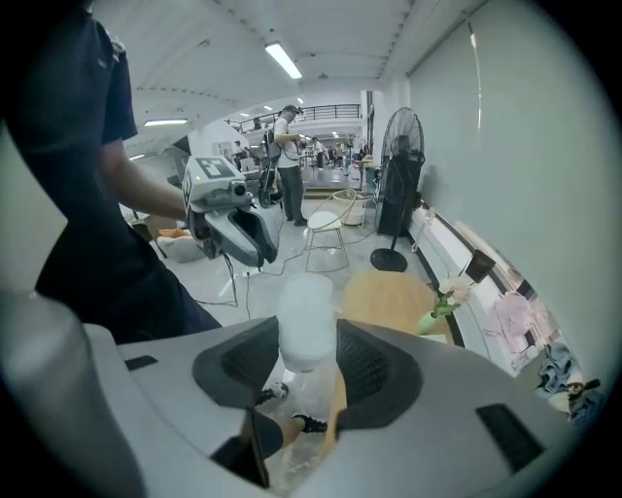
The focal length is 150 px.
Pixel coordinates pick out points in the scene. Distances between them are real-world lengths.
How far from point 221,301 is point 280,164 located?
1854 mm

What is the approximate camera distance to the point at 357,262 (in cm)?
156.3

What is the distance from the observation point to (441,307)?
1.258 ft

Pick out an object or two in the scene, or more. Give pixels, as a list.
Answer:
- cotton swab container (305,320)

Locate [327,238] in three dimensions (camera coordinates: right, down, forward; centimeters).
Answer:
(23.6, -10.0, 199.0)

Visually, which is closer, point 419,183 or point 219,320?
point 219,320

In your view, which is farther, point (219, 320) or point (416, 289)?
point (219, 320)

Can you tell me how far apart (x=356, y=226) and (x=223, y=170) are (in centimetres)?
223.8

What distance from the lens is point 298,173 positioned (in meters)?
1.999

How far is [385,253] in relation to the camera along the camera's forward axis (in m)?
1.574

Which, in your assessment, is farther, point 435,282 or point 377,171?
point 377,171

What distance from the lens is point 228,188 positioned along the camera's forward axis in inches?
8.24

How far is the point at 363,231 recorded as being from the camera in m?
2.112

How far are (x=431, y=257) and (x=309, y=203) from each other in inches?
100.65

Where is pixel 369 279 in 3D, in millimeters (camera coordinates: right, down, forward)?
(331, 185, 764)

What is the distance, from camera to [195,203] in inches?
6.99

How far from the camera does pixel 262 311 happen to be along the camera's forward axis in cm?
113.5

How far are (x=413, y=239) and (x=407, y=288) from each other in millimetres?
1339
